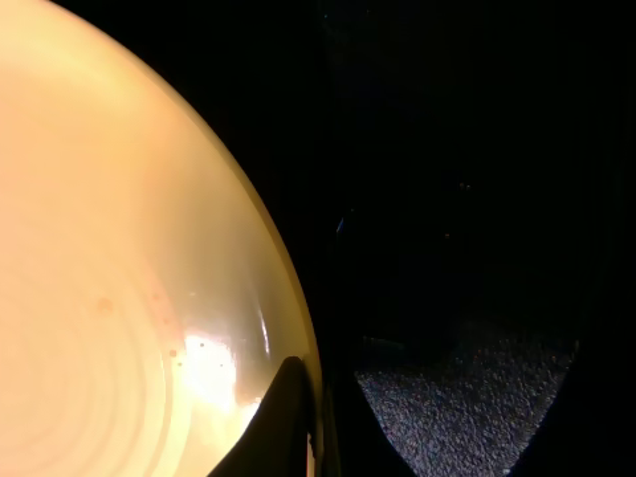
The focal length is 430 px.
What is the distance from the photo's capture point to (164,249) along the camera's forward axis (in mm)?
99

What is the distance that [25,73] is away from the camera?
0.09 meters

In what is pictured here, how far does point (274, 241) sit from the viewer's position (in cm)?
9.2

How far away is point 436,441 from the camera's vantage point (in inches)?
4.02

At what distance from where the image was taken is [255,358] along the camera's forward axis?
10.1 cm

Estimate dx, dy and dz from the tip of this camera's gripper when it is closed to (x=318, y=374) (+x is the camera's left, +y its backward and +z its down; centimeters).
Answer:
(-0.2, 0.4, -0.6)

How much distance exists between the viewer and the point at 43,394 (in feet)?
0.36

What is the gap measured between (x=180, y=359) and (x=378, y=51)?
0.09 m

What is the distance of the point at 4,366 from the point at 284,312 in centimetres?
7.9

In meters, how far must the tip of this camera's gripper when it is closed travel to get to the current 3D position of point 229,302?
0.03

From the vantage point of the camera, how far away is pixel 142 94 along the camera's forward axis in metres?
0.09

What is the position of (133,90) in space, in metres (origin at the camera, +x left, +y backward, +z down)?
(0.039, -0.090, -0.031)

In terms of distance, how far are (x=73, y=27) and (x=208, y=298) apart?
0.213 feet

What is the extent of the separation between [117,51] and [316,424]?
8.8cm

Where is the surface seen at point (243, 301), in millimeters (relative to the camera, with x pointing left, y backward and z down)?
(17, -98, 14)

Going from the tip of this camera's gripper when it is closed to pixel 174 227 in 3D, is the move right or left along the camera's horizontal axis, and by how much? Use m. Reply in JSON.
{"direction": "left", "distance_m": 0.031}

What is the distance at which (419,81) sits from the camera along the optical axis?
0.304 feet

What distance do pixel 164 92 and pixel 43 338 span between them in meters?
0.07

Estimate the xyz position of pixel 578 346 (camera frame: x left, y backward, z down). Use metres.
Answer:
(-0.057, -0.094, 0.024)

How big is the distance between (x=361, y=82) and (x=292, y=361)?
61mm

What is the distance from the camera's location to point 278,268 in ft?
0.30
